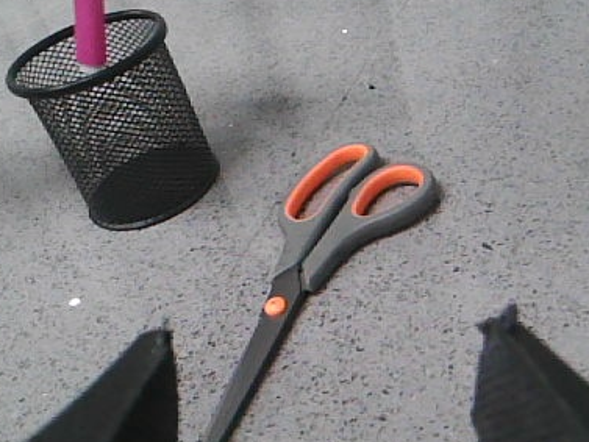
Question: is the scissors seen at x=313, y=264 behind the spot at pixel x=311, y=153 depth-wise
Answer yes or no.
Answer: no

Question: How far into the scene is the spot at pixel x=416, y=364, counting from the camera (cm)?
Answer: 31.1 centimeters

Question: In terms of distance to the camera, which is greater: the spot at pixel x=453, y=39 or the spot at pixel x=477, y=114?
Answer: the spot at pixel x=453, y=39

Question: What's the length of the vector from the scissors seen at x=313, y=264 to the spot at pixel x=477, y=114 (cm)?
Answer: 15.0 centimeters

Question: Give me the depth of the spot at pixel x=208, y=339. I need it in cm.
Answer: 35.9 centimeters

